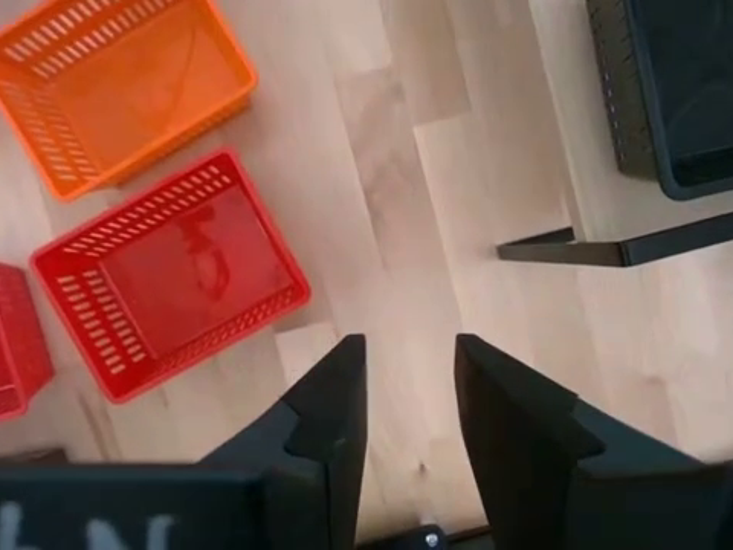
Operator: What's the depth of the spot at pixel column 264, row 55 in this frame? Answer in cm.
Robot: 36.0 centimeters.
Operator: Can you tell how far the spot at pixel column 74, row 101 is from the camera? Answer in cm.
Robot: 35.5 centimeters.
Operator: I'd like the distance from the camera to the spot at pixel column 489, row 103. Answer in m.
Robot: 0.368 meters.
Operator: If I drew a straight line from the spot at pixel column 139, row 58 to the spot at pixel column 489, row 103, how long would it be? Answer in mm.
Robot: 255 millimeters.
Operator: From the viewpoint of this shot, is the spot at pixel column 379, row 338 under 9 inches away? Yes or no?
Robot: No.
